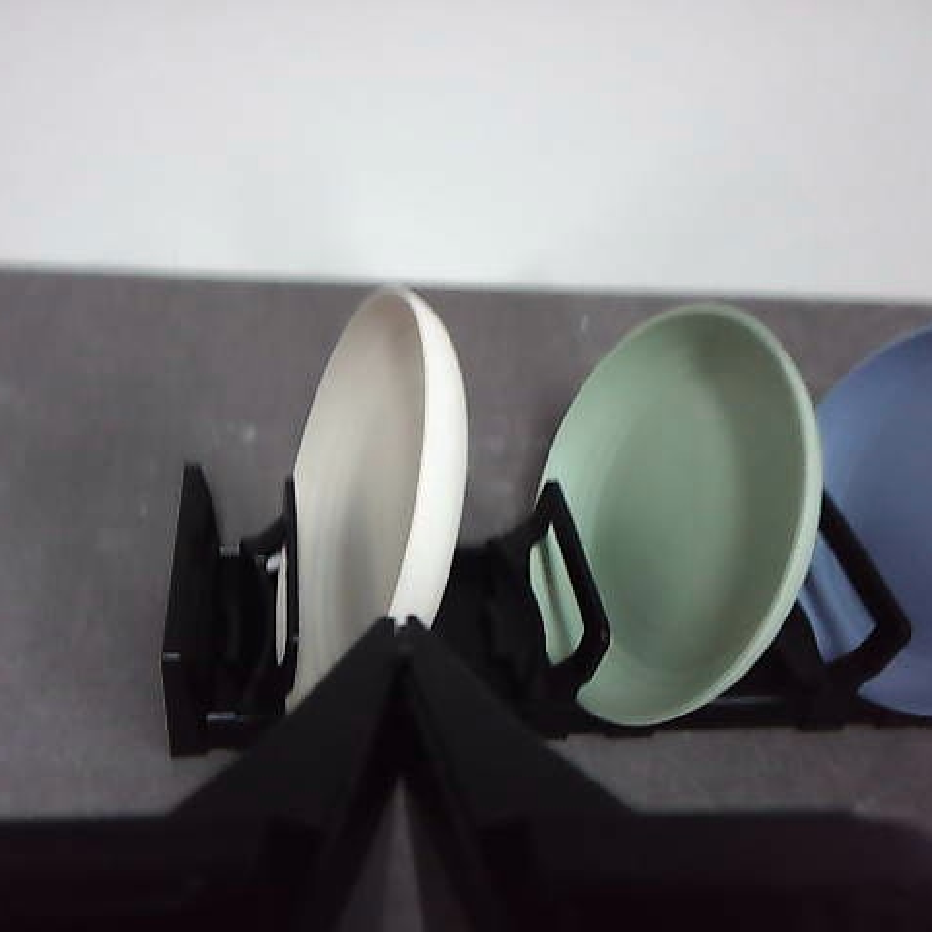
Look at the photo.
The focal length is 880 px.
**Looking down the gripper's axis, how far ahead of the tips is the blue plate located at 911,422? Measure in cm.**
The approach depth from the fingertips to the blue plate located at 911,422 is about 34.2 cm.

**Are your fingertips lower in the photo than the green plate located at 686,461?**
Yes.

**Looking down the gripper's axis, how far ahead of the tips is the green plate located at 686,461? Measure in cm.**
The approach depth from the fingertips to the green plate located at 686,461 is about 29.1 cm.

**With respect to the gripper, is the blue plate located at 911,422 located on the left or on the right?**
With respect to the fingers, the blue plate located at 911,422 is located on the right.

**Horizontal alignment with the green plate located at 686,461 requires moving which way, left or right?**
Measured against the claw, the green plate located at 686,461 lies right.

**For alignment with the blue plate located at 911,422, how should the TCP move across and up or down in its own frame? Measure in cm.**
In the gripper frame, pointing the fingers straight at the blue plate located at 911,422 calls for a shift of 27.7 cm right and 7.3 cm down.

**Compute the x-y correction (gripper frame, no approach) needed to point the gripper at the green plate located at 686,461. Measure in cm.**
To center the green plate located at 686,461 on the tool axis, the gripper moves 14.1 cm right and 7.6 cm down.

